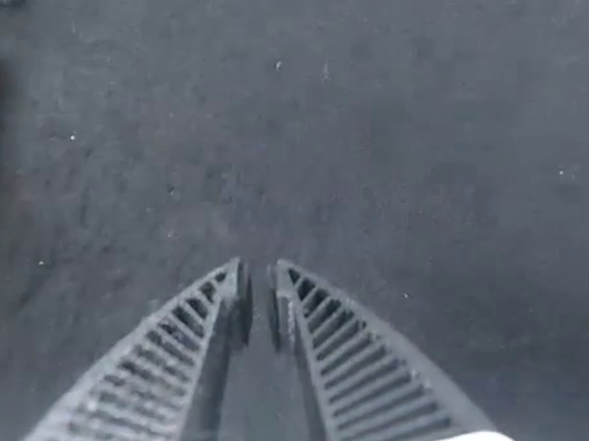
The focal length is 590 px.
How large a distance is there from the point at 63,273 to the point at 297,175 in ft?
0.313

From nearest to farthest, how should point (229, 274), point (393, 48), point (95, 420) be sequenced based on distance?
point (95, 420) < point (229, 274) < point (393, 48)

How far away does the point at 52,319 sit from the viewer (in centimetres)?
21.5

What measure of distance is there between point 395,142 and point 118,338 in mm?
129

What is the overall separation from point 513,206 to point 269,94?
10.9 cm

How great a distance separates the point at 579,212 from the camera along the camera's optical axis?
0.223m

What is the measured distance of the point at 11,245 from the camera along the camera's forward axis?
0.227 metres

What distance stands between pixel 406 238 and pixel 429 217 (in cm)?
1.2

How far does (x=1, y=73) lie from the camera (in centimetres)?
25.9

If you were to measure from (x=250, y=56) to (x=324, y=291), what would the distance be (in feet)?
0.538

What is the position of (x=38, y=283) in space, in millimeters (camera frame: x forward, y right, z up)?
(221, -94, -23)

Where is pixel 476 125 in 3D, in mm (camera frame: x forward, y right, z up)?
(239, 74, 39)

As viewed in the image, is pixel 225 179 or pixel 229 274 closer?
pixel 229 274

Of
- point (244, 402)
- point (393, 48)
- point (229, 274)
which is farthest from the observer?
point (393, 48)

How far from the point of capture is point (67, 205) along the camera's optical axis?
0.233 metres

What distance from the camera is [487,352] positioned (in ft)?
0.669

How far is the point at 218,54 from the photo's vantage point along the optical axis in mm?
259

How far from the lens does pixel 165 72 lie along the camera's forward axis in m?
0.256

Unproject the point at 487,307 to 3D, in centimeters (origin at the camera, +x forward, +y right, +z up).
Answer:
(21.0, 6.8, -3.1)

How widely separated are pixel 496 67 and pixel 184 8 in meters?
0.142

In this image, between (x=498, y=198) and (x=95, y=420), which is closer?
(x=95, y=420)

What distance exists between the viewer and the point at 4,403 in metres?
0.204

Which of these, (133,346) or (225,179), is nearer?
(133,346)
